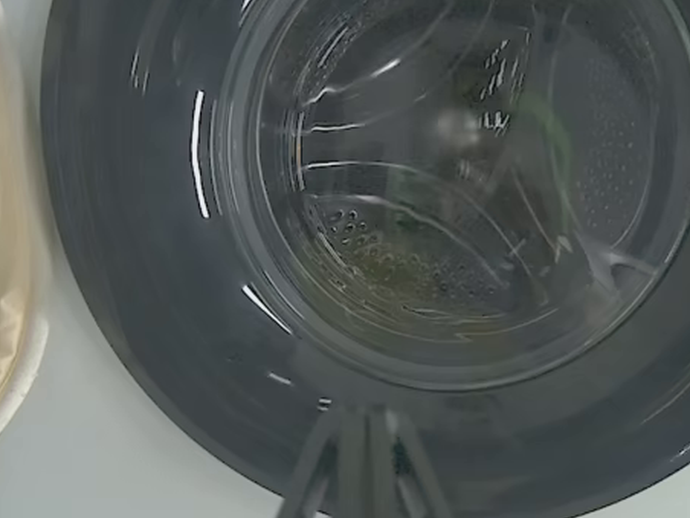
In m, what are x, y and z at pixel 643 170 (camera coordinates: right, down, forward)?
(0.180, -0.053, 0.450)

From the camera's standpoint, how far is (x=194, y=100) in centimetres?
47.9

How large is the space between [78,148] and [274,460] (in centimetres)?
23.0

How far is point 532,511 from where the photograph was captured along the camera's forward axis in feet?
1.435

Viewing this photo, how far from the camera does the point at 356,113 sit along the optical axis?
493 mm

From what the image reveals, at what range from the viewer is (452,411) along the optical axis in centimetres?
48.6

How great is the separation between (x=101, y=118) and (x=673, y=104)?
338mm

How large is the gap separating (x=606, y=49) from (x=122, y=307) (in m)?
0.339

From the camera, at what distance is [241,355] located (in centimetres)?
50.2

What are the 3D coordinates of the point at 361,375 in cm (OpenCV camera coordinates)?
(1.1, 7.9, 49.8)

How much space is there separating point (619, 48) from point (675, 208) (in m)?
0.100

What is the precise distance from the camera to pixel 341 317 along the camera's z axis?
0.511 m

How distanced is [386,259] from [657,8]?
22.0 cm

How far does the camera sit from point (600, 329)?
0.465m

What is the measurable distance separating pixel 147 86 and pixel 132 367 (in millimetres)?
179

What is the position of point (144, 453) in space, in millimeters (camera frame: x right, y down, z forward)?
(-152, 148, 565)

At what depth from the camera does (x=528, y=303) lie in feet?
1.596

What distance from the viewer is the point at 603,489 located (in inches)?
17.10
